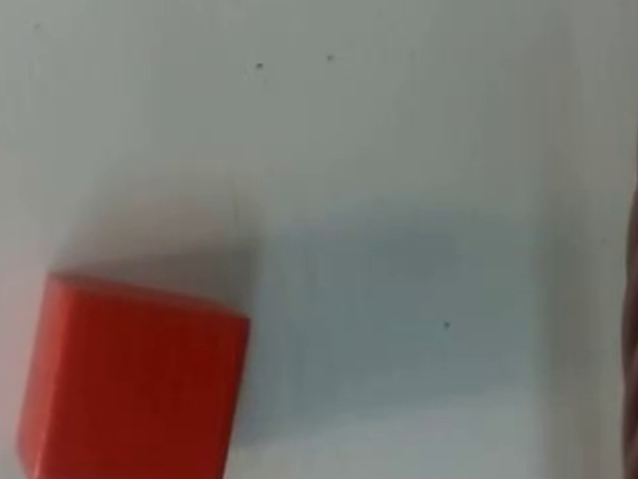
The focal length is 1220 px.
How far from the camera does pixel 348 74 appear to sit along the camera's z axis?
0.715ft

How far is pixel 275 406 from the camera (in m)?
0.216

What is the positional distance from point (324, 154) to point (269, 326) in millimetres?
32

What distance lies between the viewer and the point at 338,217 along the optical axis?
0.717 feet

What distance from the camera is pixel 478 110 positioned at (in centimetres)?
22.7

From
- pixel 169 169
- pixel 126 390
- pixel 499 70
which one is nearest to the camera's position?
pixel 126 390

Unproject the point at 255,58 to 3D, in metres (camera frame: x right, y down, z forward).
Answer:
(-0.011, -0.031, 0.212)

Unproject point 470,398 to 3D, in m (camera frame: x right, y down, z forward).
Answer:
(0.029, 0.030, 0.229)

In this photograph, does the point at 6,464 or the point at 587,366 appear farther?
the point at 587,366

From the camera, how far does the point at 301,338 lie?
0.712 ft

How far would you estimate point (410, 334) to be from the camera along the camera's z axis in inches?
8.83

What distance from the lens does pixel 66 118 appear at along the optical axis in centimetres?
20.2

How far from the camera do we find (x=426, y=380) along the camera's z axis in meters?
0.226

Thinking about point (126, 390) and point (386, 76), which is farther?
point (386, 76)

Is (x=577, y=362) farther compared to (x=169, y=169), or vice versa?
(x=577, y=362)

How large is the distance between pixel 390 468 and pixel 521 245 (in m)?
0.049

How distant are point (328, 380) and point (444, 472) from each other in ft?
0.097

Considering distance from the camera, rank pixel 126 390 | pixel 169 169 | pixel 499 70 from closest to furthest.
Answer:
pixel 126 390 → pixel 169 169 → pixel 499 70

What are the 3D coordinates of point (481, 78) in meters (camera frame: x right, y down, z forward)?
(0.030, -0.030, 0.227)

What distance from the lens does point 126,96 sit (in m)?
0.205

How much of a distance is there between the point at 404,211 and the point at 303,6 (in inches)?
1.61
